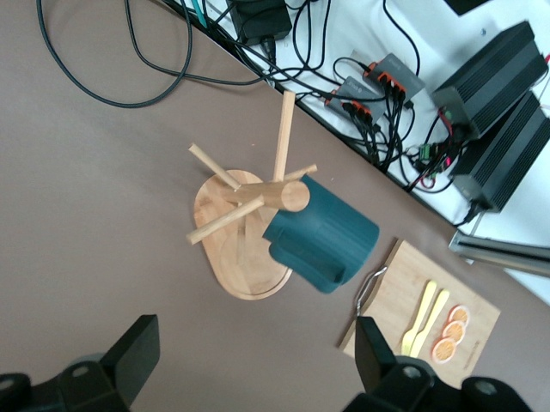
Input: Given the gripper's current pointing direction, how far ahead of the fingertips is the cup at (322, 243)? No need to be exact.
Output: 15 cm
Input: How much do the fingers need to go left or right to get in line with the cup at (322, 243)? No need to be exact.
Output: Right by 5 cm
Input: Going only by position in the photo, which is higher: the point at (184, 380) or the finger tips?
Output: The finger tips
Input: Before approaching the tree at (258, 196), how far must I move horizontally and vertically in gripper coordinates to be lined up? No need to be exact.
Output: Left by 1 cm, then up by 6 cm
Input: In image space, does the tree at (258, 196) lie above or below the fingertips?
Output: Above
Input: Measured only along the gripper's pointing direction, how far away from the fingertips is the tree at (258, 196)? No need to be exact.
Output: 16 cm
